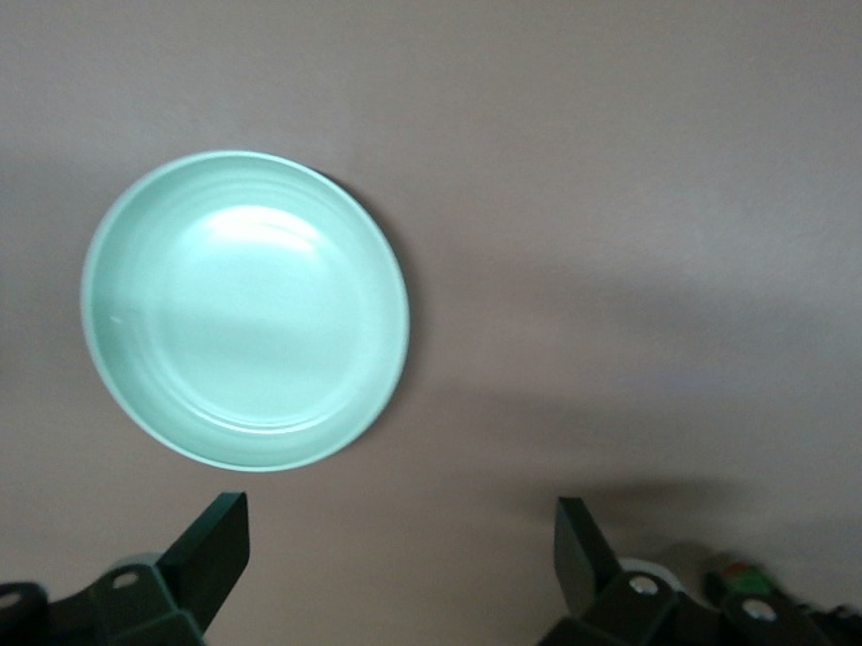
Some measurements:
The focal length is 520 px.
Looking at the image, is the mint-green plate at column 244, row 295 situated on the gripper's left or right? Reply in plain English.
Answer:
Relative to the gripper, the mint-green plate is on the left.
30cm forward along the gripper axis — would that still leave it short of the mint-green plate? Return a boolean.
Answer:
false
